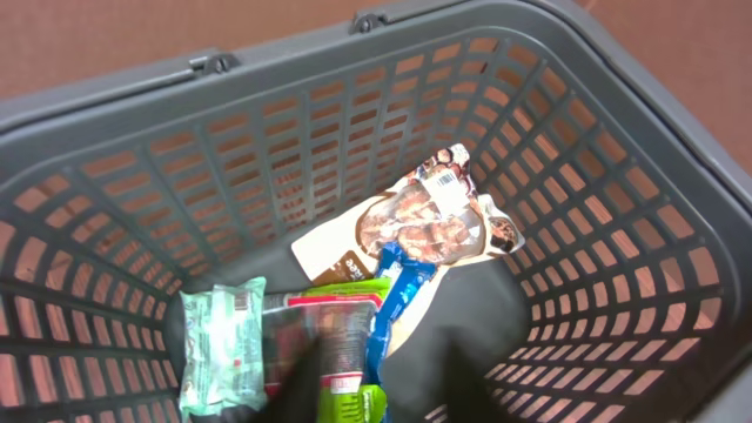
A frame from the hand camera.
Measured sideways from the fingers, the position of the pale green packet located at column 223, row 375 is 5.4in to the left.
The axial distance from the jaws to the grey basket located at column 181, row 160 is 6.8in.
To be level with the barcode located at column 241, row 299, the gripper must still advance 9.1in.
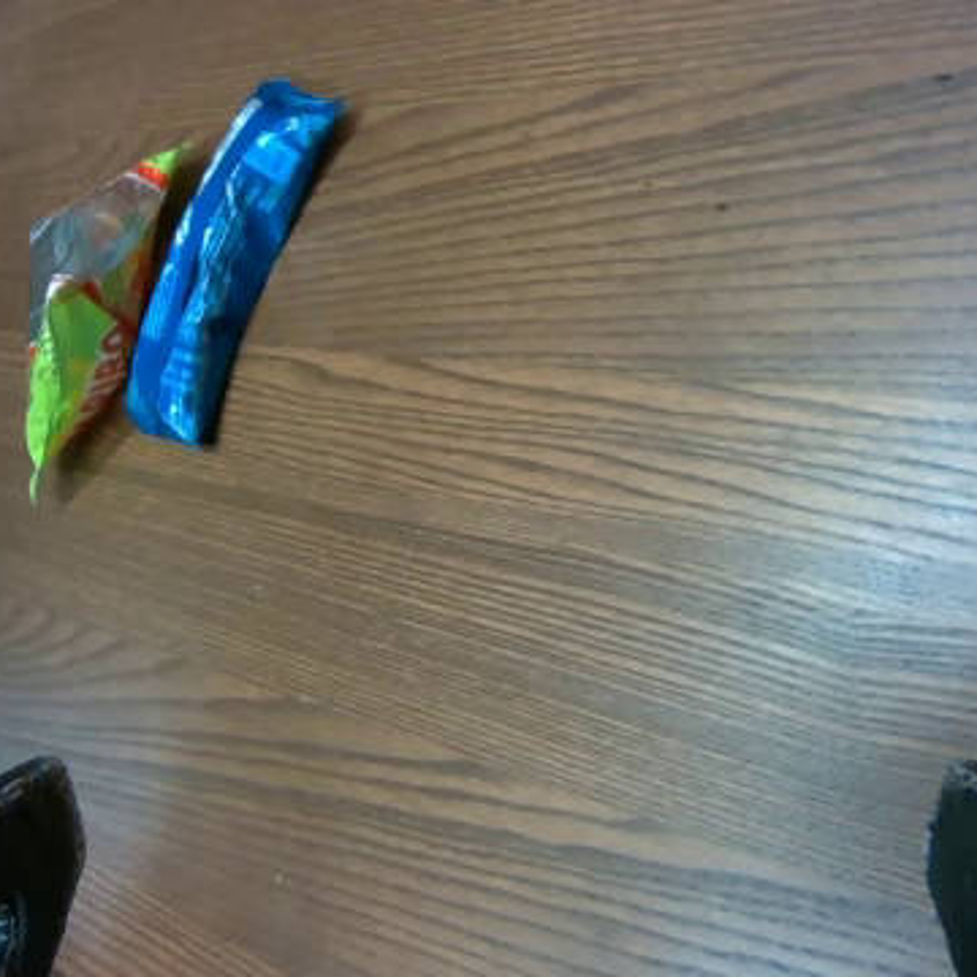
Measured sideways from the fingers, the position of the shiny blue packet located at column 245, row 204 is 4.9in to the left.
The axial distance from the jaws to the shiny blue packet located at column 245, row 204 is 14.5in.
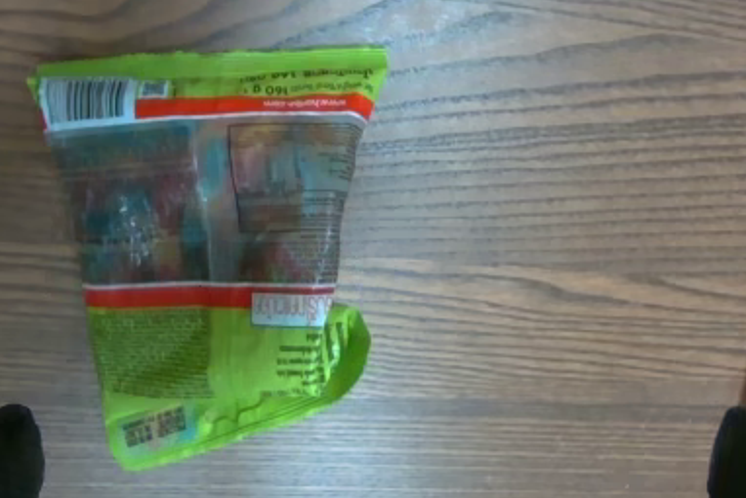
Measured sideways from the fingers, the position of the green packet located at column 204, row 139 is 2.4in to the left.
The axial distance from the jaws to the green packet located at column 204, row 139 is 6.4in.
